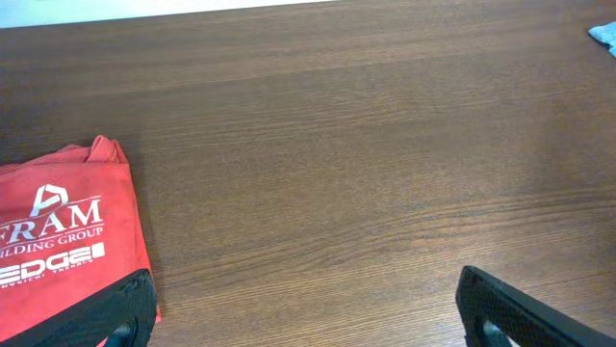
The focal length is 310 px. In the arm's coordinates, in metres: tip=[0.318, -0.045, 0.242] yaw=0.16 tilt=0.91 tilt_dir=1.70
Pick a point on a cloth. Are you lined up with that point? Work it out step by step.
Cloth: pixel (71, 235)
Going straight down, the gripper lands at: (296, 313)
Error right in the image ≈ -0.229 m
Error up in the image ≈ 0.066 m
Image right, in the arm's axes = (cos(yaw), sin(yaw)) = (cos(0.16), sin(0.16)) = (0.987, 0.159)
Image up, in the arm's axes = (-sin(yaw), cos(yaw)) = (-0.159, 0.987)
Move = error right × image right + error up × image up = -0.229 × (0.987, 0.159) + 0.066 × (-0.159, 0.987) = (-0.237, 0.029) m
New position = tip + move = (0.318, -0.045) + (-0.237, 0.029) = (0.081, -0.016) m
Distance to move = √((-0.237)² + 0.029²) = 0.239 m
Lined up (within 0.02 m)? 0.239 ≥ 0.02, so no
